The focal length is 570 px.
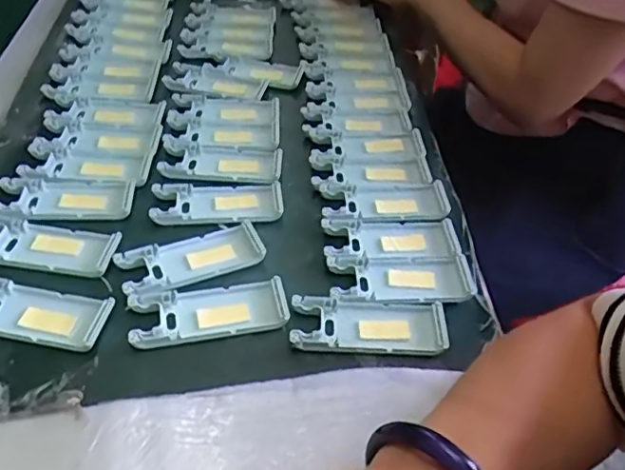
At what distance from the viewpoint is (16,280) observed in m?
0.399

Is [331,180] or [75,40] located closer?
[331,180]

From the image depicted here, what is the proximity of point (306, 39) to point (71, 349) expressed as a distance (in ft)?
1.505

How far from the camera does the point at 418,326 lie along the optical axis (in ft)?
1.292

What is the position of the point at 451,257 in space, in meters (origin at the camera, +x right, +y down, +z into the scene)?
(0.107, 0.017, 0.438)

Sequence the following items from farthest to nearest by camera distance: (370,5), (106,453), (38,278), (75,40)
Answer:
(370,5) > (75,40) > (38,278) > (106,453)

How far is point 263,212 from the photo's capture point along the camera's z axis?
459mm

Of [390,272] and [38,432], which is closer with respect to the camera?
[38,432]

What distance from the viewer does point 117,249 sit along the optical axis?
41.9cm

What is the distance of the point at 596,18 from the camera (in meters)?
0.497

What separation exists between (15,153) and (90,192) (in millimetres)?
81

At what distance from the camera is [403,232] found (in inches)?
18.05

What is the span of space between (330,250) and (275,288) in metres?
0.054

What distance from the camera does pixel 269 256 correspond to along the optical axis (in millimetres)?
431

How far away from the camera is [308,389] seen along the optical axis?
13.63 inches

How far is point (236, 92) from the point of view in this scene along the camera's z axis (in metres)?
0.589

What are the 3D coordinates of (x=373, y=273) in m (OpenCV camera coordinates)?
(0.046, 0.029, 0.429)

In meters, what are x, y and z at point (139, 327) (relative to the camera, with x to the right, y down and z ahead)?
(-0.114, 0.061, 0.375)

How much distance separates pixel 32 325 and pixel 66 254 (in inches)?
2.55

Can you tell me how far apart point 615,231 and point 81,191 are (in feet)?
2.008

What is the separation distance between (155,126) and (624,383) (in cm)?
42.7

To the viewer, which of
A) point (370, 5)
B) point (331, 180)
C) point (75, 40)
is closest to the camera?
point (331, 180)

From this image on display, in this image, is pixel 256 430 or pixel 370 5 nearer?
pixel 256 430
